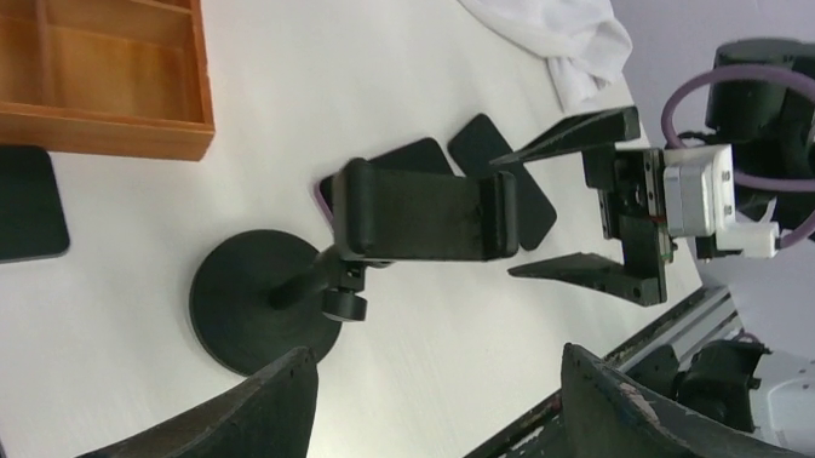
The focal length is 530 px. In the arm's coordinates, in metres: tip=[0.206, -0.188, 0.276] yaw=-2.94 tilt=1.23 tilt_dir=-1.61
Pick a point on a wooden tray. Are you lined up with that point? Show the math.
Wooden tray: pixel (63, 75)
Where the gripper would land if lowered straight down: (224, 406)
Gap right in the image: about -0.125 m
Gap up in the image: about 0.207 m
Image right, in the arm's axes = (cos(yaw), sin(yaw)) = (cos(-2.94), sin(-2.94)) = (-0.980, -0.200)
Image up, in the arm's axes = (-sin(yaw), cos(yaw)) = (0.200, -0.980)
Move = gap right * image right + gap up * image up = -0.125 * (-0.980, -0.200) + 0.207 * (0.200, -0.980) = (0.164, -0.178) m
Goal = tip + move = (0.206, -0.188) + (0.164, -0.178) = (0.370, -0.366) m
Length of the move = sqrt(0.164^2 + (-0.178)^2) = 0.242 m
Lined up (within 0.02 m)? 0.242 >= 0.02, so no
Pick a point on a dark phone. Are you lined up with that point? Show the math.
Dark phone: pixel (476, 146)
Where the gripper would land if lowered straight down: (224, 406)
Gap right in the image: about 0.216 m
Gap up in the image: about 0.270 m
Image right, in the arm's axes = (cos(yaw), sin(yaw)) = (cos(-2.94), sin(-2.94)) = (-0.980, -0.200)
Image up, in the arm's axes = (-sin(yaw), cos(yaw)) = (0.200, -0.980)
Move = gap right * image right + gap up * image up = 0.216 * (-0.980, -0.200) + 0.270 * (0.200, -0.980) = (-0.158, -0.308) m
Goal = tip + move = (0.206, -0.188) + (-0.158, -0.308) = (0.048, -0.496) m
Length of the move = sqrt((-0.158)^2 + (-0.308)^2) = 0.346 m
Lined up (within 0.02 m)? 0.346 >= 0.02, so no
